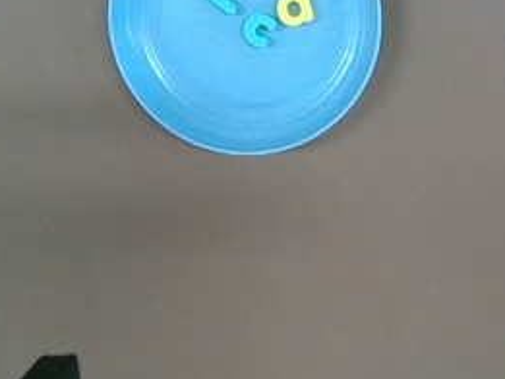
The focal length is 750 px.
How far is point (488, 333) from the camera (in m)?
0.602
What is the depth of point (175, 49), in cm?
56.2
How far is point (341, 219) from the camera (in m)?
0.588
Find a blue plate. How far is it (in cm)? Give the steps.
Position in the image: (173, 78)
Endpoints: (109, 19), (382, 19)
Apparent size = 382 - 109 = 273 px
True size ≈ 19.7 cm
Depth = focal length × true size / apparent size = 750 × 19.7 / 273 = 54.1 cm
